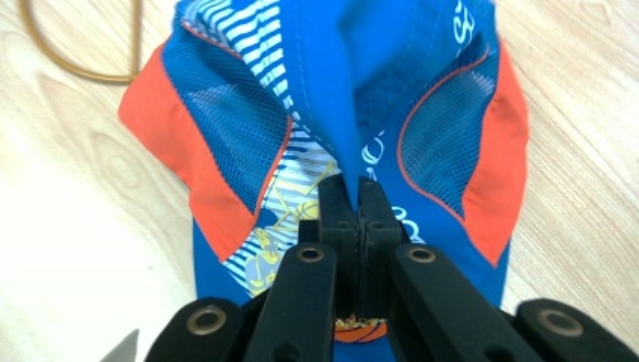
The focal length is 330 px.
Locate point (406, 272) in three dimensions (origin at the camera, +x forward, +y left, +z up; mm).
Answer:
(65, -17, -18)

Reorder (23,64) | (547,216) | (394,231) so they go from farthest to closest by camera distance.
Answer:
(23,64) → (547,216) → (394,231)

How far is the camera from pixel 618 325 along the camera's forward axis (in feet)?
0.572

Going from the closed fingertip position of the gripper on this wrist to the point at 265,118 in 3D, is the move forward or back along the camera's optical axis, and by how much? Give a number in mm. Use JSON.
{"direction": "forward", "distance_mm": 22}

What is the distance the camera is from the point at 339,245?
8.1cm

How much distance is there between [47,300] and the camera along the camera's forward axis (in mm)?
186

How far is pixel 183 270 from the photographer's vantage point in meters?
0.187

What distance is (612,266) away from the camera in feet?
0.587

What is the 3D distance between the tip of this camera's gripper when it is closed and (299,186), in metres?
0.026

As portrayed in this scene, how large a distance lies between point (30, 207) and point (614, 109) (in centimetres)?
35.3

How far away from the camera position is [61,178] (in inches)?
7.80

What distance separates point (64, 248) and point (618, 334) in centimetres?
31.3

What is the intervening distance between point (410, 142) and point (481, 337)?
0.115 m

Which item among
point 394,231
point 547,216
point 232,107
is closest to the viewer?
point 394,231

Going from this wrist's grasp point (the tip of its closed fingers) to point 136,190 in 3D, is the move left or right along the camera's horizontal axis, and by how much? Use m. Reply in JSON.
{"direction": "left", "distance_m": 0.118}

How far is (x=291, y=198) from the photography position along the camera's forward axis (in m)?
0.133

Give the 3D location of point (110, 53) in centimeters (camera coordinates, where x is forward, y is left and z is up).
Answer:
(21.1, 13.5, 8.2)

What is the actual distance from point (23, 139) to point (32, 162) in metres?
0.017

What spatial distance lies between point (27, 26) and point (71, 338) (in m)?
0.199

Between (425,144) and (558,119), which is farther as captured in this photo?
(558,119)

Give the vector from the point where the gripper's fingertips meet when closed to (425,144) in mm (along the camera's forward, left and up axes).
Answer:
(45, -42, 24)

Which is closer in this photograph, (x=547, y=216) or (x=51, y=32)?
(x=547, y=216)

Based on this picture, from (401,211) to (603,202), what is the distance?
13.0 cm

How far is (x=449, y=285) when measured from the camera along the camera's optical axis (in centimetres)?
6.1

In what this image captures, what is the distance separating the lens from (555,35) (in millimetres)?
202

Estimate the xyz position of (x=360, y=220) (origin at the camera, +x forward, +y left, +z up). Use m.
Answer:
(0.086, -0.011, -0.011)

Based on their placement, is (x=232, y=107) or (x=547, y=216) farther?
(x=547, y=216)
